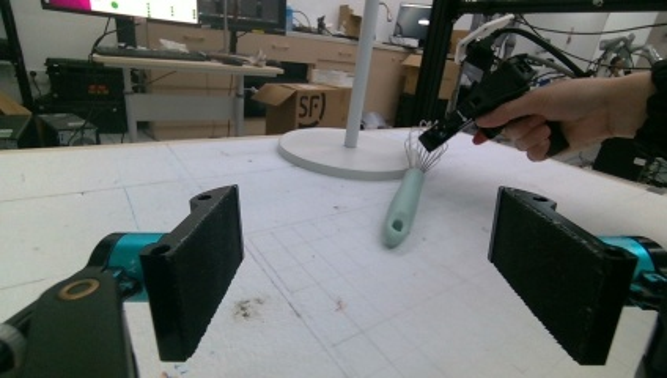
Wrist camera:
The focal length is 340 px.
What depth does the camera see the whisk at (405,208) at, in centimeters?
31.5 centimeters

Please report the distance between the lens and pixel (438,139). (in centimeters)
40.0 centimeters

Estimate how far pixel (99,281) lies from the whisk at (405,208) in the physical scene. (in centimeters)
27.7 centimeters

distance from pixel (372,145) to pixel (260,84), in centimeters?
202.2 centimeters

Tell me how far into the scene pixel (260,84) sits, measured from the camera. (in centimeters)
236.2 centimeters

Does pixel (99,281) appear closer to the camera than pixel (428,107) in this picture?
yes

the depth at pixel (372,145), in centimeters?
53.6 centimeters

